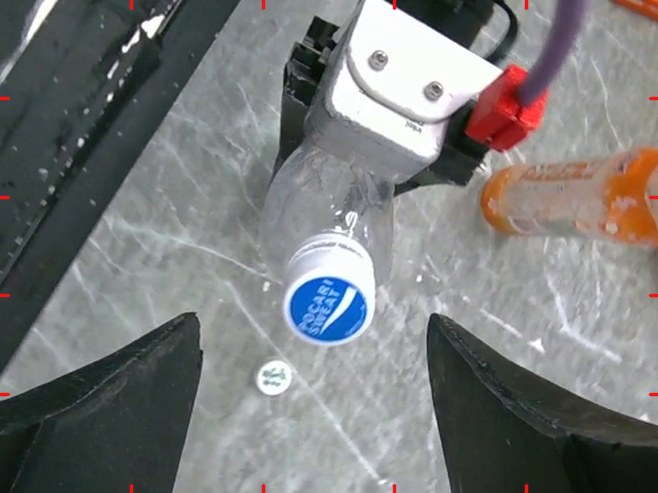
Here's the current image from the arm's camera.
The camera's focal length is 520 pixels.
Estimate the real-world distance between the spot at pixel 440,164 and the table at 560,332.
As the crow flies, the spot at pixel 440,164 to the table at 560,332 is 435 mm.

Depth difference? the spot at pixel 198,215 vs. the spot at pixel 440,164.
Along the optical axis, the spot at pixel 198,215 is offset behind the spot at pixel 440,164 by 225 mm.

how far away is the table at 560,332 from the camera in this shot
From where the picture was taken, the table at 560,332 is about 543 mm away.

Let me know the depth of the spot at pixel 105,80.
In this image, the depth of the spot at pixel 105,80 is roughly 373 mm.

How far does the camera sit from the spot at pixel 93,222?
The camera is separated from the spot at pixel 93,222 by 381 mm.

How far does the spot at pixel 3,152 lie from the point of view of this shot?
Relative to the camera, the spot at pixel 3,152 sits at a depth of 353 mm.

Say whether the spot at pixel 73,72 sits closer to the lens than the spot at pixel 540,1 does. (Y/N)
Y.

